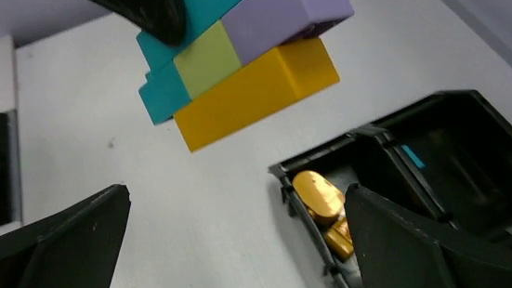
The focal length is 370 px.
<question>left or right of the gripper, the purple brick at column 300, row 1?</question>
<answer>Right.</answer>
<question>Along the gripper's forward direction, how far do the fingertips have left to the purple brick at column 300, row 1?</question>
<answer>23 mm.</answer>
